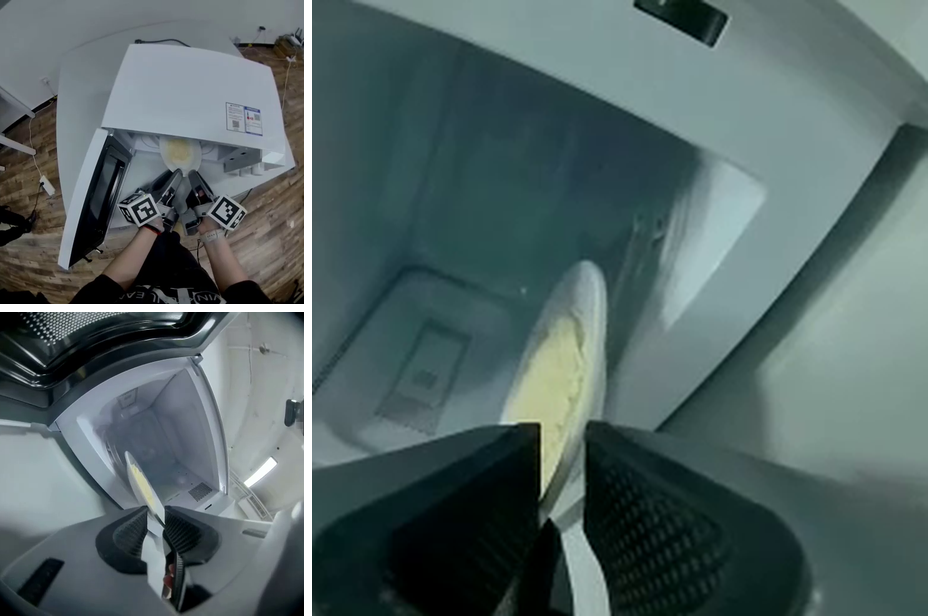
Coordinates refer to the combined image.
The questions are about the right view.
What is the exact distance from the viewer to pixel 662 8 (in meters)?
0.082

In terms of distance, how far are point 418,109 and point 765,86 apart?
30.4 cm

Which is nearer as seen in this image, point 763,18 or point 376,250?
point 763,18

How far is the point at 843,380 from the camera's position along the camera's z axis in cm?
12.5

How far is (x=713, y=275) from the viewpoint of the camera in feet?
0.443

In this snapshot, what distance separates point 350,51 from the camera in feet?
0.416

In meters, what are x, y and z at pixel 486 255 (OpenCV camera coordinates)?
(-0.153, -0.059, 0.416)

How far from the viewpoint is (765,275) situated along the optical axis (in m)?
0.135

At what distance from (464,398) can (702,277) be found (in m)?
0.290

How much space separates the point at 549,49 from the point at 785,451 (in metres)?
0.155

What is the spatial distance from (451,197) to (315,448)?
0.273 metres

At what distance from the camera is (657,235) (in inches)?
7.45

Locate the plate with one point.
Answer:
(559,353)

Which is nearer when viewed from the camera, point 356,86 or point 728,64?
point 728,64

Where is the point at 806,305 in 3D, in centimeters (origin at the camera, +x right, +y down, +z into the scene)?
(7.5, 0.0, 15.0)

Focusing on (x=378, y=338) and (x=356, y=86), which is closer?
(x=356, y=86)

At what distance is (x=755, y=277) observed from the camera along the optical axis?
0.445 ft

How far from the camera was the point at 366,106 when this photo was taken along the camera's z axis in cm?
17.7
